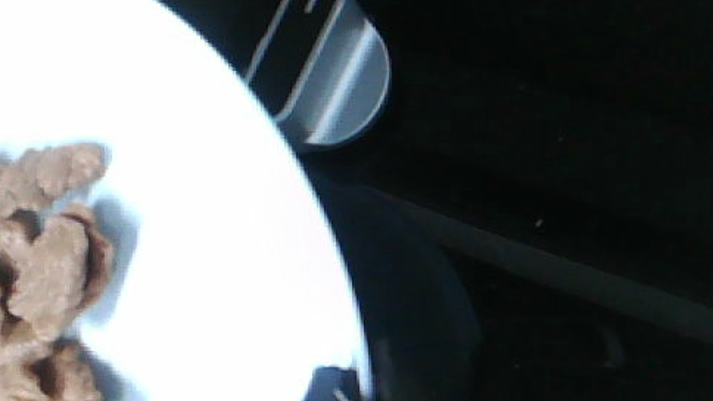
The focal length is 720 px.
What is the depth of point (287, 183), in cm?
12.4
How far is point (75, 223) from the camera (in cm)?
14.5
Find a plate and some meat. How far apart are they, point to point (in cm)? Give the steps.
Plate: at (37, 49), depth ~ 14.3 cm
Meat: at (37, 179), depth ~ 14.8 cm
Offset across the image ~ 2.5 cm
Depth offset = 14.8 - 14.3 = 0.5 cm
Distance = sqrt(offset across the image**2 + depth offset**2) = sqrt(2.5**2 + 0.5**2) = 2.5 cm
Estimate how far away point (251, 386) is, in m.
0.135
